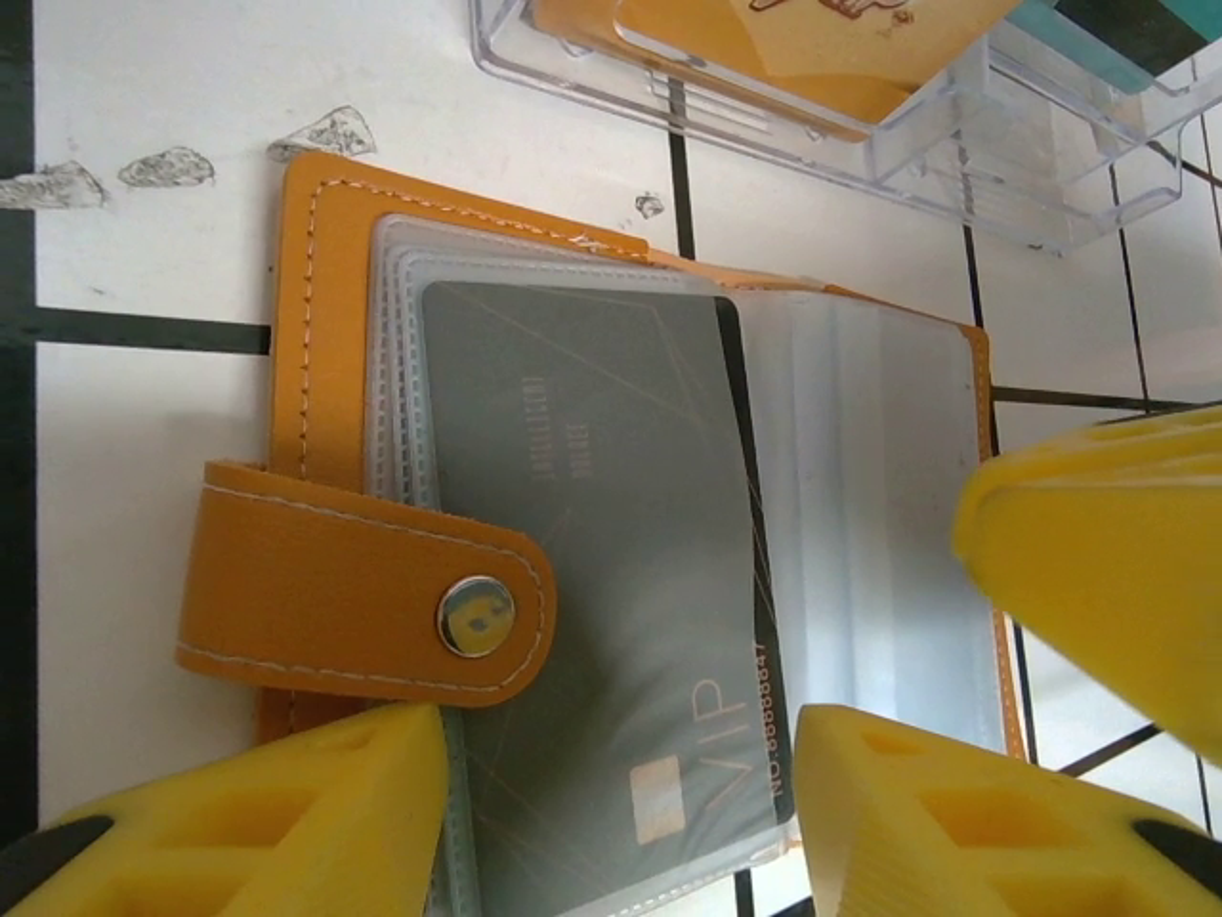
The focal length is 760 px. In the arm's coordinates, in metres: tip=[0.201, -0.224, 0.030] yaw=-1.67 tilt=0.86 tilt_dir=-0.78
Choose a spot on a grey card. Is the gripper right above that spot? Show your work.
Grey card: pixel (575, 537)
Going straight down, the gripper lands at: (575, 726)
Offset right in the picture ≈ 0.000 m
Offset up in the picture ≈ 0.026 m
Picture right, in the arm's axes = (cos(yaw), sin(yaw)) = (cos(-1.67), sin(-1.67)) = (-0.099, -0.995)
Picture up, in the arm's axes = (-sin(yaw), cos(yaw)) = (0.995, -0.099)
Move = offset right · picture right + offset up · picture up = 0.000 · (-0.099, -0.995) + 0.026 · (0.995, -0.099) = (0.026, -0.003) m
Goal = tip + move = (0.201, -0.224) + (0.026, -0.003) = (0.227, -0.227) m
Length of the move = √(0.026² + (-0.003)²) = 0.026 m
Lined up (within 0.02 m)? 0.026 ≥ 0.02, so no
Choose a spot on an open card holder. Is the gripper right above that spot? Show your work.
Open card holder: pixel (308, 383)
Going straight down, the gripper lands at: (575, 726)
Offset right in the picture ≈ -0.036 m
Offset up in the picture ≈ 0.044 m
Picture right, in the arm's axes = (cos(yaw), sin(yaw)) = (cos(-1.67), sin(-1.67)) = (-0.099, -0.995)
Picture up, in the arm's axes = (-sin(yaw), cos(yaw)) = (0.995, -0.099)
Move = offset right · picture right + offset up · picture up = -0.036 · (-0.099, -0.995) + 0.044 · (0.995, -0.099) = (0.047, 0.031) m
Goal = tip + move = (0.201, -0.224) + (0.047, 0.031) = (0.248, -0.193) m
Length of the move = √(0.047² + 0.031²) = 0.056 m
Lined up (within 0.02 m)? 0.056 ≥ 0.02, so no
